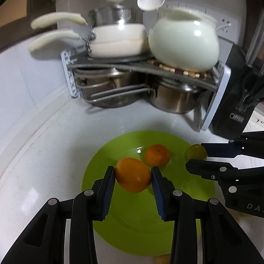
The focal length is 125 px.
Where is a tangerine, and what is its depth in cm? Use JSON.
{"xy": [157, 155], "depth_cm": 19.4}
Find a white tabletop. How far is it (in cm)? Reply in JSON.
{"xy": [33, 142], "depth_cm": 25.2}
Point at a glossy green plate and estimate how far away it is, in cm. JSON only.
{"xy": [102, 154], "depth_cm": 21.5}
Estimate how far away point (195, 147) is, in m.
0.139
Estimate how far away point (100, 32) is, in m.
0.202
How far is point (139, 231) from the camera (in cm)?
14.1
